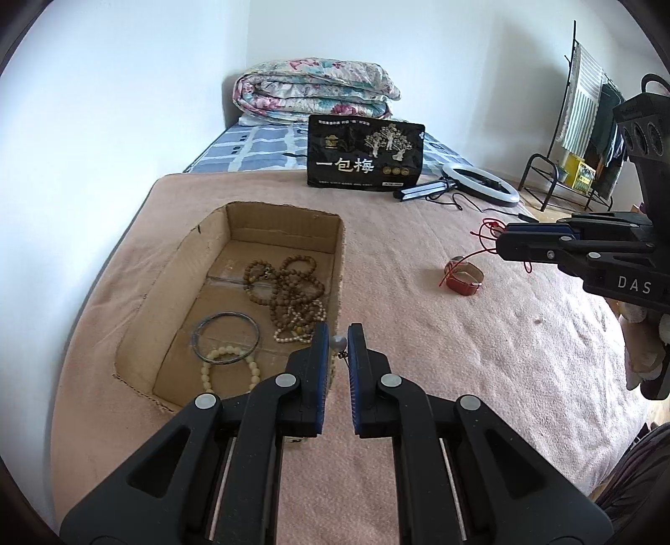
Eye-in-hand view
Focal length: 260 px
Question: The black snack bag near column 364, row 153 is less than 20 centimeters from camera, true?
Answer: no

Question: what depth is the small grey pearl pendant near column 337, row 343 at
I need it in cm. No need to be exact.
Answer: Close to 14 centimeters.

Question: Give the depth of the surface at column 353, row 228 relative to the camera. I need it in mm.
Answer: It's roughly 409 millimeters from the lens.

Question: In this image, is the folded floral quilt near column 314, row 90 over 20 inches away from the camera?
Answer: yes

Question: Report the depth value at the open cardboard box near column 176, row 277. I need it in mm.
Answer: It's roughly 237 millimeters from the lens.

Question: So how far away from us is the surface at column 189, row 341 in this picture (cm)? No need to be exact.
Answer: The camera is 22 centimeters from the surface at column 189, row 341.

